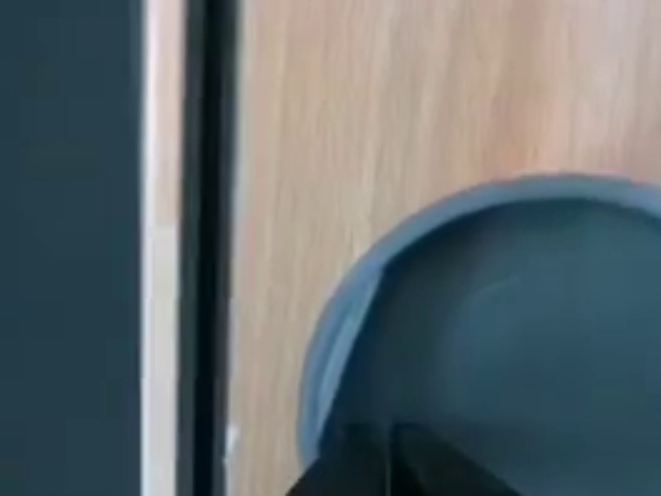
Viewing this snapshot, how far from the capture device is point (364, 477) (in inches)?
3.31

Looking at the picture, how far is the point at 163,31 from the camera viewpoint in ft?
0.645

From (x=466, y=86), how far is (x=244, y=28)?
0.051m

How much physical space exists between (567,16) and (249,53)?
2.64 inches

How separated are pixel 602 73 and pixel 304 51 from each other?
6.2 centimetres

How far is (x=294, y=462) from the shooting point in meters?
0.191

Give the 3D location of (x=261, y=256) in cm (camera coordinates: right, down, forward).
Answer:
(-1.6, 0.2, 18.8)

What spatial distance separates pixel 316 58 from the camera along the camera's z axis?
0.179 m

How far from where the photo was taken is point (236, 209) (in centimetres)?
19.0

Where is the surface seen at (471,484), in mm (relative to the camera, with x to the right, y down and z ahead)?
(15, 25, 83)

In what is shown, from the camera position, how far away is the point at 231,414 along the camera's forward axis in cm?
19.5

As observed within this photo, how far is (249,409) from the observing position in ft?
0.632

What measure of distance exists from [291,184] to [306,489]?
0.360ft

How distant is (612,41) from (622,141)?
1.9 centimetres

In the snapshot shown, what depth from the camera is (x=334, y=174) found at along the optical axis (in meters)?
0.180

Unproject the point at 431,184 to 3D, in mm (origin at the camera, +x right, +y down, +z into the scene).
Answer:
(21, -13, 175)

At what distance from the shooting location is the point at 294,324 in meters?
0.186
